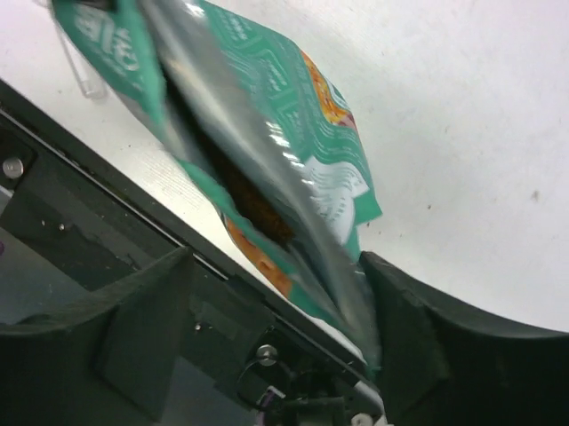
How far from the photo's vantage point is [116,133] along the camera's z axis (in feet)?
1.588

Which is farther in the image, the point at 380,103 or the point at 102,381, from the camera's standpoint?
the point at 380,103

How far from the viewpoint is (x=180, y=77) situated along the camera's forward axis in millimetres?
110

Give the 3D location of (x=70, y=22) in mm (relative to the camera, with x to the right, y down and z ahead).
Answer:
(-95, -85, 155)

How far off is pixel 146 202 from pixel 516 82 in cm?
51.5

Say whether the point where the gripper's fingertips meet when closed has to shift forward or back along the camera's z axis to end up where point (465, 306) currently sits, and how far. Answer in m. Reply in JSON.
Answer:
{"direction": "back", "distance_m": 0.063}

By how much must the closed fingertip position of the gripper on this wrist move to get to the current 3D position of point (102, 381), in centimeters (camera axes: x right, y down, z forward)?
(-3.5, 1.7, -7.7)

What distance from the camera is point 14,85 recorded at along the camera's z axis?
48.8cm

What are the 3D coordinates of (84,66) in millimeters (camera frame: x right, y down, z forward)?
(-272, -200, 475)

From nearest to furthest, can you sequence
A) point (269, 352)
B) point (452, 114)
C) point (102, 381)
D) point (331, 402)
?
point (102, 381) < point (331, 402) < point (452, 114) < point (269, 352)

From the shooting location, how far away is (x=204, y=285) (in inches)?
19.50

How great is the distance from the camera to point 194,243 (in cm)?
49.2

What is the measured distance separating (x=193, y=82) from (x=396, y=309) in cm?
9.2

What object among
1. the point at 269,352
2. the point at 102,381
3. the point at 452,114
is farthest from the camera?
the point at 269,352

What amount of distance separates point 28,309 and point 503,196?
2.268 feet

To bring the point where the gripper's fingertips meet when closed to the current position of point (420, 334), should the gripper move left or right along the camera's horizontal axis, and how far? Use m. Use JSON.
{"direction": "right", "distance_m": 0.036}

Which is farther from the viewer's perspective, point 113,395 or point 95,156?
point 95,156

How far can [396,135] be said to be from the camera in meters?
0.458

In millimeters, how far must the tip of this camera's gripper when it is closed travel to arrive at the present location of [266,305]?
364

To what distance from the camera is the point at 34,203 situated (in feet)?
1.635

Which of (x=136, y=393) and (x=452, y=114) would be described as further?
(x=452, y=114)

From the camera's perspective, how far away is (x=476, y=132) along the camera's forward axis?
45.0cm

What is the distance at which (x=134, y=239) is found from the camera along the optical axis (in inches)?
19.50

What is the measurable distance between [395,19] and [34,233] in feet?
1.902

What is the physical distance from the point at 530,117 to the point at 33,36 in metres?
0.674

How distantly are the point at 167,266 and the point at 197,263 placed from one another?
39.1 centimetres

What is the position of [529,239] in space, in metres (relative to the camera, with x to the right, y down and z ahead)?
(0.326, 0.036, 0.458)
